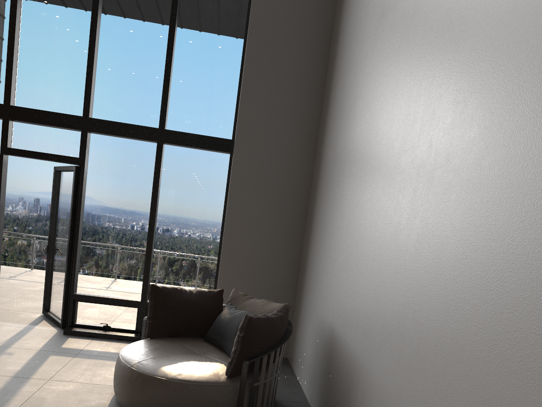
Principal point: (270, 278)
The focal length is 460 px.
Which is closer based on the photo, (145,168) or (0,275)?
(145,168)

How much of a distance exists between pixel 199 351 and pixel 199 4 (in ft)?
13.2

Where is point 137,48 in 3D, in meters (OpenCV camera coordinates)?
(-1.55, -2.66, 5.36)

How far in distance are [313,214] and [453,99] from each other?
3016mm

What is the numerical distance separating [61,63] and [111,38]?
64 cm

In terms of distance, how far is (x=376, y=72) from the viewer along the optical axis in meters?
3.43

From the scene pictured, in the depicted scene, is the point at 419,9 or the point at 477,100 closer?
the point at 477,100

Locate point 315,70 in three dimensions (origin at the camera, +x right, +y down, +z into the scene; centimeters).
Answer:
(52, -240, 534)

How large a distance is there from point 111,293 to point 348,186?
131 inches

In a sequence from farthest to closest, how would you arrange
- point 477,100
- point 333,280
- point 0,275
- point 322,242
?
point 0,275, point 322,242, point 333,280, point 477,100

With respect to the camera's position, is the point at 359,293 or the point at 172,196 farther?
the point at 172,196

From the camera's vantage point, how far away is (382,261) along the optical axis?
281 centimetres

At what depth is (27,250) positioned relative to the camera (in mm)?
9891

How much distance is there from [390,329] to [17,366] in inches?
135

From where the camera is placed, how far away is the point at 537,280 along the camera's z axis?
1444 mm

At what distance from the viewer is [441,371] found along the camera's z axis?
196cm

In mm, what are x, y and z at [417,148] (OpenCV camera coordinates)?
(790, -700, 2491)

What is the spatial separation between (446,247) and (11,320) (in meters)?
5.45

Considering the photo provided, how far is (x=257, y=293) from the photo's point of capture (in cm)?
558

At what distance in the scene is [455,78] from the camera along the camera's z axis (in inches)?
84.9

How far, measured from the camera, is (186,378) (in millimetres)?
3393

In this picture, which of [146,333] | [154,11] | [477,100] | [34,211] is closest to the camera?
[477,100]

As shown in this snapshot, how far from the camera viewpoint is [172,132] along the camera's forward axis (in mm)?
5409
